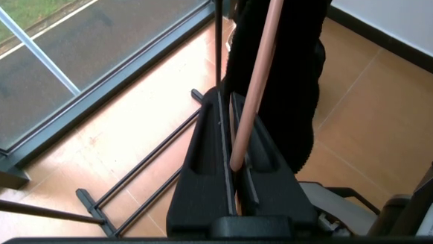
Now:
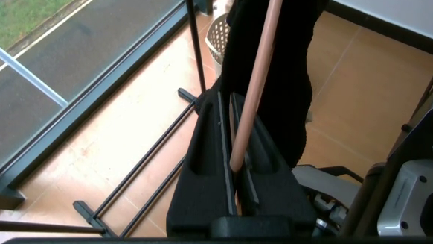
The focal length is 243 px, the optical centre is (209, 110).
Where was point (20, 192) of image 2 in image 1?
[26, 172]
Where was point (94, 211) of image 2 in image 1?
[95, 201]
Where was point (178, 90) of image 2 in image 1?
[191, 91]
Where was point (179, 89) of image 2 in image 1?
[193, 90]
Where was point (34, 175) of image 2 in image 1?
[41, 158]
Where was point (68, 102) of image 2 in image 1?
[80, 90]
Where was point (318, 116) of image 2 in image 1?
[330, 135]
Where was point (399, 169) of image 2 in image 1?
[429, 207]
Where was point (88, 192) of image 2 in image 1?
[92, 181]
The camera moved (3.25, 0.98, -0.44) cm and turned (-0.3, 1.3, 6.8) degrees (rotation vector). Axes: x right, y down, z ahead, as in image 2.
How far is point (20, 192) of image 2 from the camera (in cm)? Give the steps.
In image 1: (26, 172)
Lens distortion: small
Corrected for the turn = (26, 172) rotated by (0.3, -1.3, -6.8) degrees = (26, 194)
Parallax in x = 26 − 20 = 6 px, too small to triangulate
Depth ≈ 114.0 cm
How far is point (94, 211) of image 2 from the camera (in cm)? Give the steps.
In image 1: (95, 201)
Lens distortion: small
Corrected for the turn = (95, 201) rotated by (0.3, -1.3, -6.8) degrees = (100, 214)
Parallax in x = 100 − 94 = 6 px, too small to triangulate
Depth ≈ 108.3 cm
